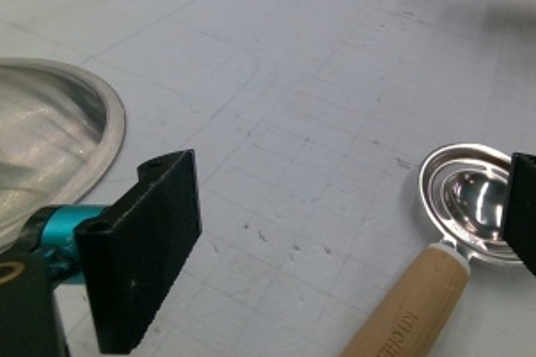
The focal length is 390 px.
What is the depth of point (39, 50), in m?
0.253
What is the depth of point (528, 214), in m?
0.092
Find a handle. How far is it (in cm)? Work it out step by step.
Position in the image: (407, 313)
Opposite edges: (384, 300), (435, 340)
Size in the image = √((435 − 384)² + (340 − 300)²) = 65 px
Actual size ≈ 2.3 cm
Depth = focal length × actual size ÷ size in the image = 390 × 2.3 ÷ 65 = 13.8 cm
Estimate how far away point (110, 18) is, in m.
0.292
